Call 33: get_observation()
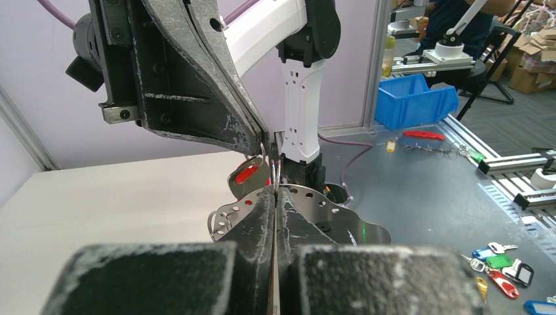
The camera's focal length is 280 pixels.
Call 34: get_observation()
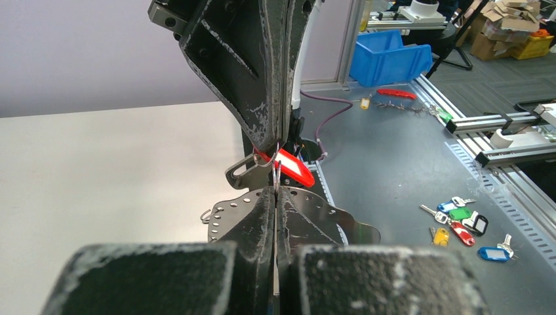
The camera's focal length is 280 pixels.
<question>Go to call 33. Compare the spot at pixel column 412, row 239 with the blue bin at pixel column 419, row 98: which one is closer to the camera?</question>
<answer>The spot at pixel column 412, row 239</answer>
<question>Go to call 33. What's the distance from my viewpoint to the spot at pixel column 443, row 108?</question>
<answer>88.0 centimetres</answer>
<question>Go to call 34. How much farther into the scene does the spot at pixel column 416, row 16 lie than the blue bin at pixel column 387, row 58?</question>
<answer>43.5 centimetres</answer>
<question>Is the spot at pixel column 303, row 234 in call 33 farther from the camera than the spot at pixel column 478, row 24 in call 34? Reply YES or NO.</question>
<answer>NO</answer>
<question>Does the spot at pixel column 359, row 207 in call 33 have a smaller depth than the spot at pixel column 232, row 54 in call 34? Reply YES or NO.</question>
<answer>NO</answer>
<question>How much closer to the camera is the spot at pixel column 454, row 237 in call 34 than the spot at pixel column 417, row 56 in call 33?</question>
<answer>81.6 centimetres</answer>
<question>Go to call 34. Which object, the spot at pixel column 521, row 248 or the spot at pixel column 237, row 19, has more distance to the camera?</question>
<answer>The spot at pixel column 521, row 248</answer>
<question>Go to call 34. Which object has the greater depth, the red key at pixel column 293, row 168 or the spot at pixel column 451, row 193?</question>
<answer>The spot at pixel column 451, row 193</answer>
